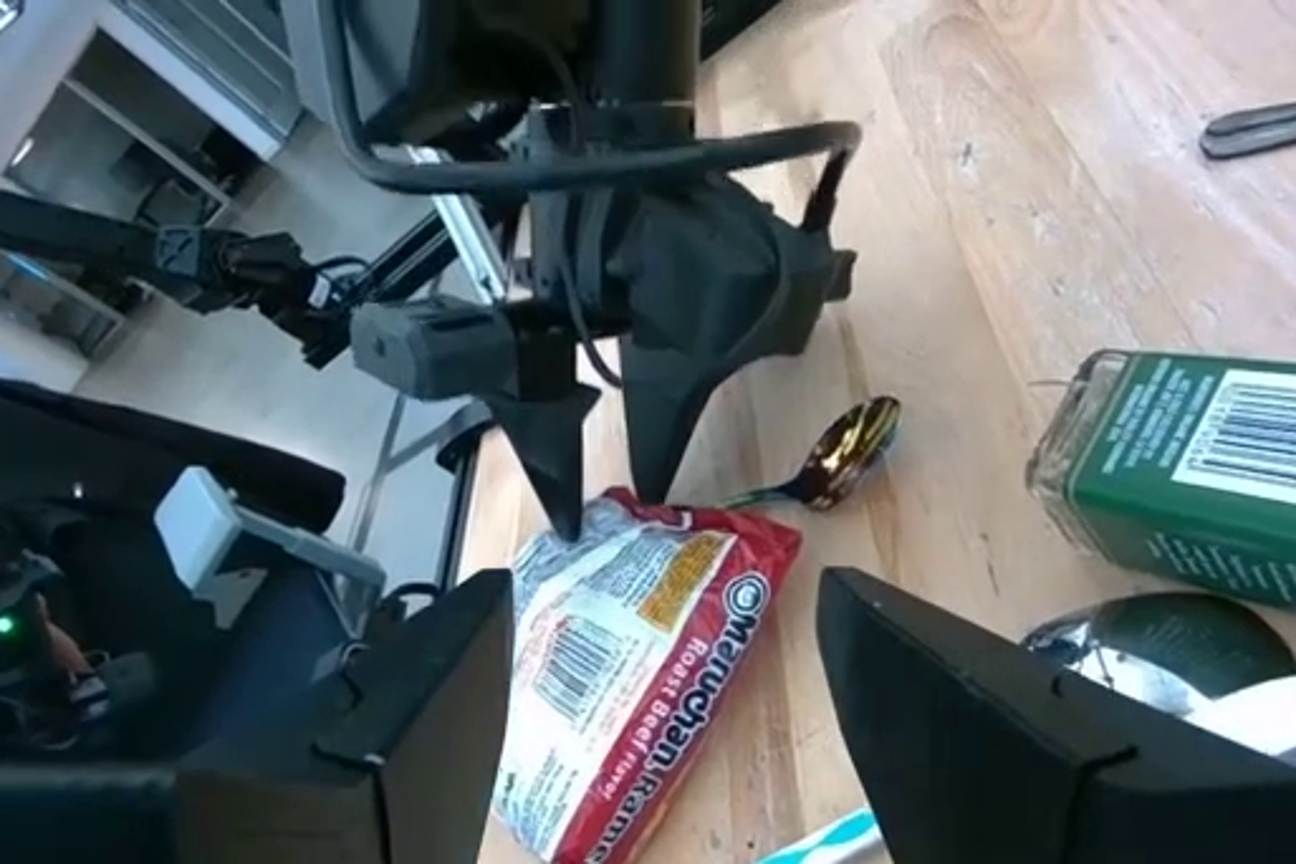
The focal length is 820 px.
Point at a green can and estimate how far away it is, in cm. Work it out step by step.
Pixel: (1218, 456)
Endpoints: (1203, 588), (1222, 356)
Span in the image = √((1222 - 1203)² + (588 - 356)²) = 233 px
Actual span ≈ 5.2 cm
Distance from the camera = focal length · actual span / span in the image = 820 · 5.2 / 233 = 18.3 cm
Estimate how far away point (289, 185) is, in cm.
515.1
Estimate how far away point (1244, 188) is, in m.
0.24
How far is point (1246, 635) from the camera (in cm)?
18.2
